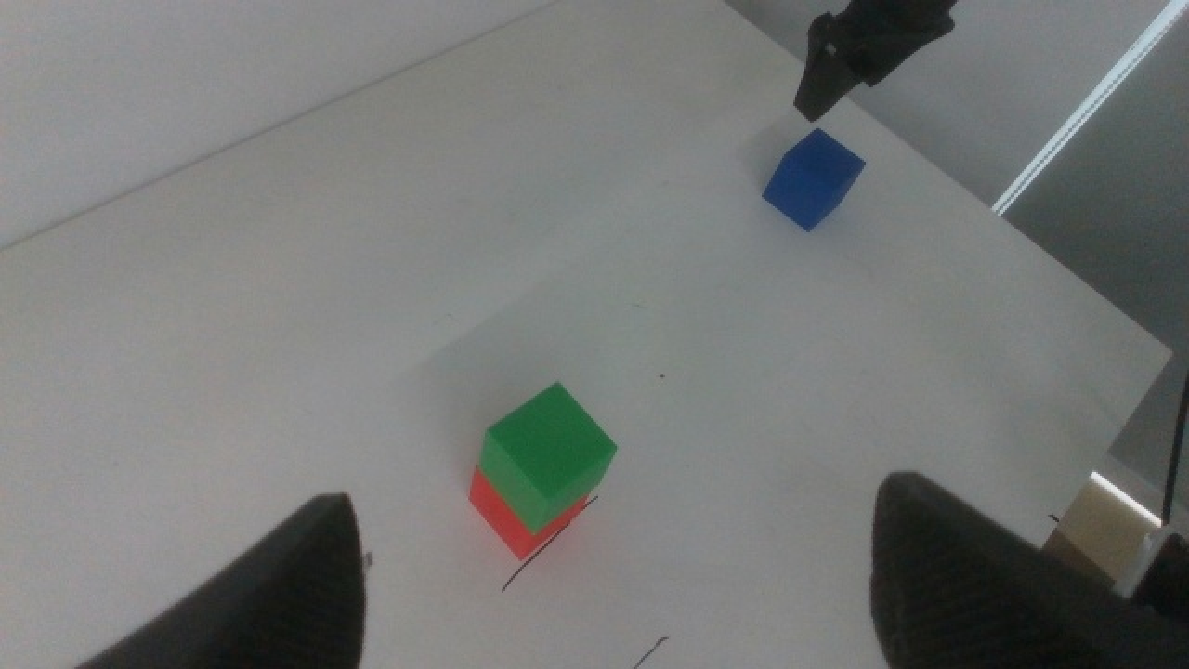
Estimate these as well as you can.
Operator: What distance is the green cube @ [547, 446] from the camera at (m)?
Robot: Roughly 0.438 m from the viewpoint.
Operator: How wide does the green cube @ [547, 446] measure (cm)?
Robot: Around 6.8 cm, I'd say.
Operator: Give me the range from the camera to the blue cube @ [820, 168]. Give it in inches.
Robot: It's roughly 27.0 in from the lens.
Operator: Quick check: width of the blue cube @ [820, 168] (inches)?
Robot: Probably around 2.2 in.
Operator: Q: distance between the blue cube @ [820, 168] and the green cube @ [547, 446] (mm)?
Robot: Around 376 mm.
